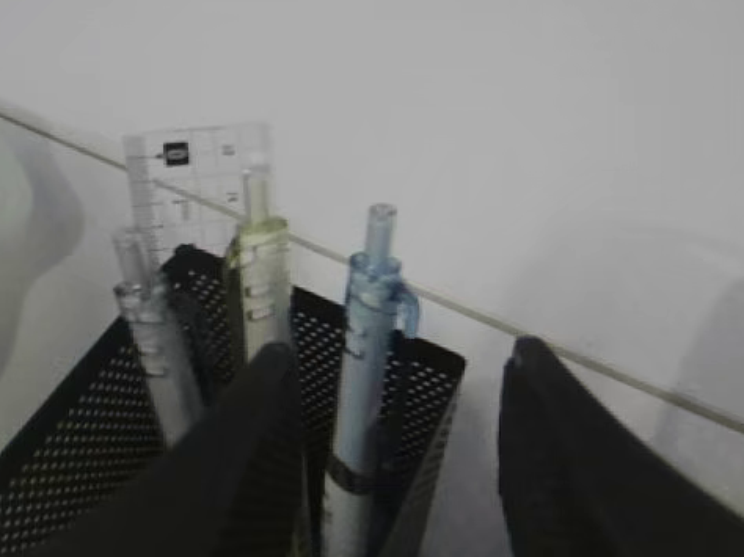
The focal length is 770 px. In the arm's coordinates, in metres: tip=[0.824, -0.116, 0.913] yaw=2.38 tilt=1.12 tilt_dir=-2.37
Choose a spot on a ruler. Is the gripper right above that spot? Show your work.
Ruler: pixel (179, 168)
Going straight down, the gripper lands at: (375, 488)
Gap right in the image ≈ -0.043 m
Gap up in the image ≈ 0.051 m
Image right, in the arm's axes = (cos(yaw), sin(yaw)) = (cos(2.38), sin(2.38)) = (-0.724, 0.690)
Image up, in the arm's axes = (-sin(yaw), cos(yaw)) = (-0.690, -0.724)
Move = gap right × image right + gap up × image up = -0.043 × (-0.724, 0.690) + 0.051 × (-0.690, -0.724) = (-0.004, -0.067) m
New position = tip + move = (0.824, -0.116) + (-0.004, -0.067) = (0.820, -0.183) m
Length of the move = √((-0.004)² + (-0.067)²) = 0.067 m
Lined up (within 0.02 m)? 0.067 ≥ 0.02, so no
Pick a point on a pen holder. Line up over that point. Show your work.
Pen holder: pixel (93, 435)
Going straight down, the gripper lands at: (375, 488)
Gap right in the image ≈ -0.060 m
Gap up in the image ≈ 0.011 m
Image right, in the arm's axes = (cos(yaw), sin(yaw)) = (cos(2.38), sin(2.38)) = (-0.724, 0.690)
Image up, in the arm's axes = (-sin(yaw), cos(yaw)) = (-0.690, -0.724)
Move = gap right × image right + gap up × image up = -0.060 × (-0.724, 0.690) + 0.011 × (-0.690, -0.724) = (0.036, -0.049) m
New position = tip + move = (0.824, -0.116) + (0.036, -0.049) = (0.860, -0.165) m
Length of the move = √(0.036² + (-0.049)²) = 0.061 m
Lined up before moving (within 0.02 m)? 0.061 ≥ 0.02, so no
